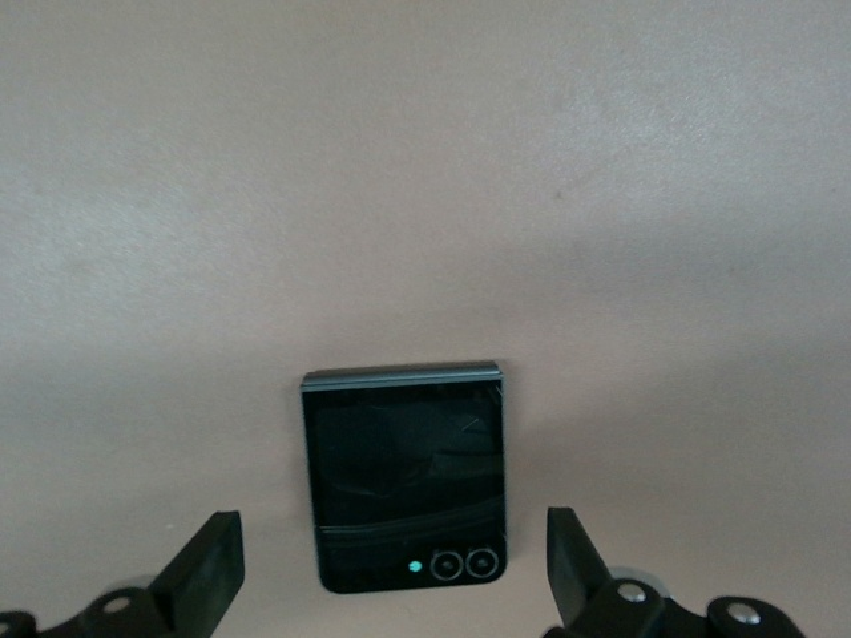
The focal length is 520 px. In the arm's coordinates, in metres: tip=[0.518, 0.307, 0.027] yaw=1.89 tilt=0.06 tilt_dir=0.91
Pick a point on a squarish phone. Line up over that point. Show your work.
Squarish phone: at (406, 479)
Where the gripper would land: (399, 488)
Gap right in the picture ≈ 0.002 m
Gap up in the picture ≈ 0.003 m
Picture right, in the arm's axes = (cos(yaw), sin(yaw)) = (cos(1.89), sin(1.89)) = (-0.314, 0.949)
Picture up, in the arm's axes = (-sin(yaw), cos(yaw)) = (-0.949, -0.314)
Move = gap right * picture right + gap up * picture up = 0.002 * (-0.314, 0.949) + 0.003 * (-0.949, -0.314) = (-0.003, 0.001) m
Goal = tip + move = (0.518, 0.307) + (-0.003, 0.001) = (0.515, 0.308) m
Distance to move = sqrt((-0.003)^2 + 0.001^2) = 0.003 m
Lined up before the move (within 0.02 m)? 0.003 < 0.02, so yes
